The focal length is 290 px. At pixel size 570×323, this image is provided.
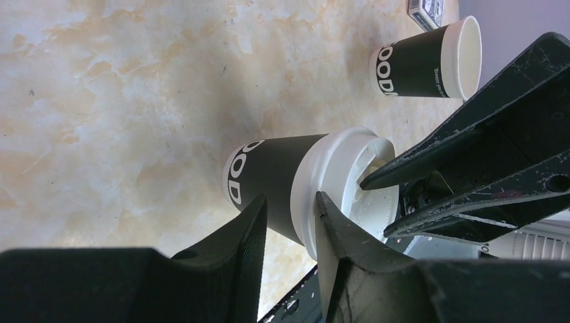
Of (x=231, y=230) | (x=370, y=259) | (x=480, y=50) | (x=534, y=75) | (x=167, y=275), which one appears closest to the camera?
(x=167, y=275)

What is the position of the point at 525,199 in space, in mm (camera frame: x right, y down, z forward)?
(114, 18, 139)

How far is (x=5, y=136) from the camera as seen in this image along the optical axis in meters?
0.15

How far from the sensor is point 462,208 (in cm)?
14.8

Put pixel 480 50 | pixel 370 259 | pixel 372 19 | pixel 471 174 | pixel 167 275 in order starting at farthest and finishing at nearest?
1. pixel 372 19
2. pixel 480 50
3. pixel 471 174
4. pixel 370 259
5. pixel 167 275

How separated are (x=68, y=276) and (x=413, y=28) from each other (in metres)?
0.52

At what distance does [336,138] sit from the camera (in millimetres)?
166

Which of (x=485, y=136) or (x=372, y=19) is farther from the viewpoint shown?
(x=372, y=19)

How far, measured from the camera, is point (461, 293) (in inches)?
1.19

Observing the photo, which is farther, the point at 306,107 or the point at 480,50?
the point at 480,50

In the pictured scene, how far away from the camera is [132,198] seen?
19.3 centimetres

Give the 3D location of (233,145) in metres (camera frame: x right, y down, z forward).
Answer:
(-0.047, -0.014, 0.245)

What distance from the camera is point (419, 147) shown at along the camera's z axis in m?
0.16

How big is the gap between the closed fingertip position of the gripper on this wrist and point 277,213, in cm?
3.5

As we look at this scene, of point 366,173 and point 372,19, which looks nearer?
point 366,173

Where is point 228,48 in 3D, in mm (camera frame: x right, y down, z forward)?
(-49, -91, 233)

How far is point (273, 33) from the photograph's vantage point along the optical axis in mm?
264

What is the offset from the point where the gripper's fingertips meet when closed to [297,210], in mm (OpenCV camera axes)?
(4, 8, 13)

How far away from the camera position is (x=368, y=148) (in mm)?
162

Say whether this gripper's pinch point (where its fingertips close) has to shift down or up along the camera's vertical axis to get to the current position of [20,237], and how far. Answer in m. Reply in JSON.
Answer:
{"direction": "down", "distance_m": 0.022}

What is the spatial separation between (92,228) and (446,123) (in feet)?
0.72

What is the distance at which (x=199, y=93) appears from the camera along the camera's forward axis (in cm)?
22.0

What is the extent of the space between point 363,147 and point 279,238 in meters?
0.17

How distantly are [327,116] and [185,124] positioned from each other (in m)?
0.17

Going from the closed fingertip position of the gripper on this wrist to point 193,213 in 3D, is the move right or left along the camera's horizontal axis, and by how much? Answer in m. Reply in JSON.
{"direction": "left", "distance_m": 0.075}

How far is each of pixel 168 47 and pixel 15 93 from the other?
0.293ft

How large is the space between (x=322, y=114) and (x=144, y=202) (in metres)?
0.20
